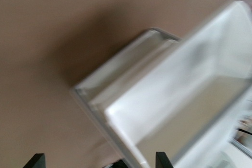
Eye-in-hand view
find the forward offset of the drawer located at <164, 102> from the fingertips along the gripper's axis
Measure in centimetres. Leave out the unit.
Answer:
17.1
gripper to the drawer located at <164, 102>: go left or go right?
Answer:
right
